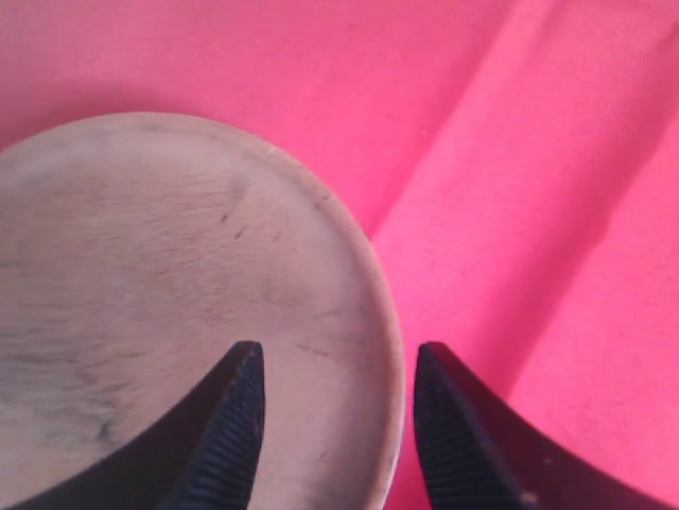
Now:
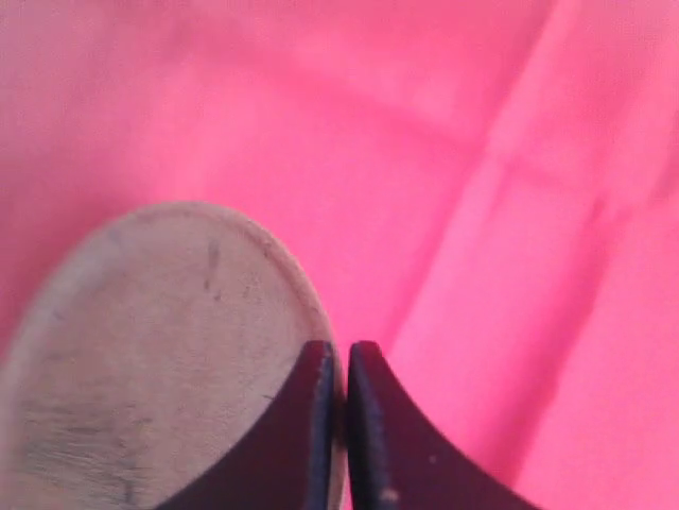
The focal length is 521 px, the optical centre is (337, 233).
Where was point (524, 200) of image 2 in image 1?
[587, 22]
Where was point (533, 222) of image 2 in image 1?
[594, 50]
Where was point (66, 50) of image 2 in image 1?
out of view
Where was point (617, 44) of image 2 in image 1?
out of view
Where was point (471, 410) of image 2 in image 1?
[499, 263]
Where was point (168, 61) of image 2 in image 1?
out of view
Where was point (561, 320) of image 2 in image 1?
[616, 167]
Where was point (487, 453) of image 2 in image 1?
[513, 310]
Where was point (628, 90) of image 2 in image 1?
out of view
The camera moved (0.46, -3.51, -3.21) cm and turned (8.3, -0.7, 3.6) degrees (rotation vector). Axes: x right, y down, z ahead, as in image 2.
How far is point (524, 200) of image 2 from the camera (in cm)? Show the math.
Match in image 1: (587, 22)
Lens distortion: small
Without the rotation = (587, 22) rotated by (-8.3, 0.7, -3.6) degrees = (572, 90)
Parallax in y = 90 - 200 = -110 px
Pixels from centre = 90 - 233 = -143 px
Depth = (focal length * move down - pixels from centre * move ahead) / parallax = (521 * (-3.51) - (-143) * (-3.21)) / (-110) = (-1828.71 - 459.03) / (-110) = -2287.74 / (-110) = 20.8 cm
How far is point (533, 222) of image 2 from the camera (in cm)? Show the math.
Match in image 1: (594, 50)
Lens distortion: small
Without the rotation = (594, 50) rotated by (-8.3, 0.7, -3.6) degrees = (582, 115)
Parallax in y = 115 - 222 = -107 px
Pixels from centre = 115 - 233 = -118 px
Depth = (focal length * move down - pixels from centre * move ahead) / parallax = (521 * (-3.51) - (-118) * (-3.21)) / (-107) = (-1828.71 - 378.78) / (-107) = -2207.49 / (-107) = 20.6 cm
